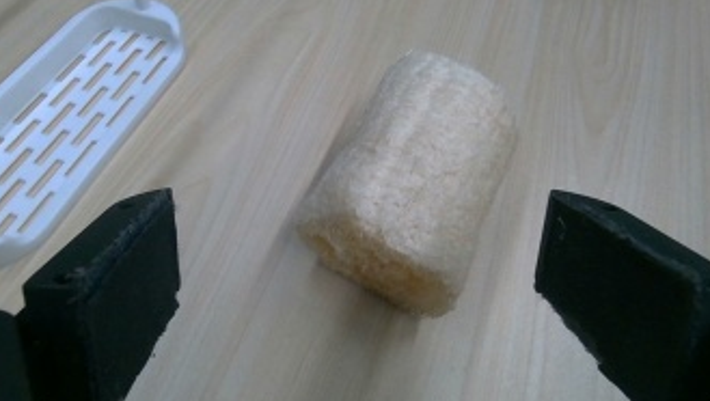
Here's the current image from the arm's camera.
Depth reading at point <270, 151>?
22.4 cm
How far away does point <290, 307> sit from the point where this was shot?
18.6 cm
How far off is point <391, 216> from whoever took this picture?
14.1 cm
From the camera's point of view, how much farther is point <108, 42> than point <704, 244>?
3.7 cm
How far does point <290, 307> sit from point <63, 106>?
15.8 cm
So is point <290, 136> further from the camera than 9.8 cm, would you say?
Yes
